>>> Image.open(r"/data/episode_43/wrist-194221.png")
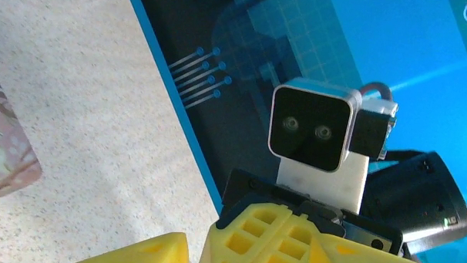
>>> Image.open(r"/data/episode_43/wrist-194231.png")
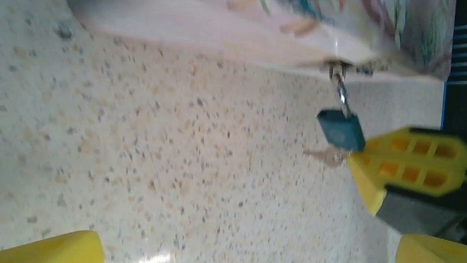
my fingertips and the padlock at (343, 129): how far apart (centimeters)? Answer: 10.3 centimetres.
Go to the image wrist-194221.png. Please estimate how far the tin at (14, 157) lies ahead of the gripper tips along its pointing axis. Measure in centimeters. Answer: 16.1 centimetres.
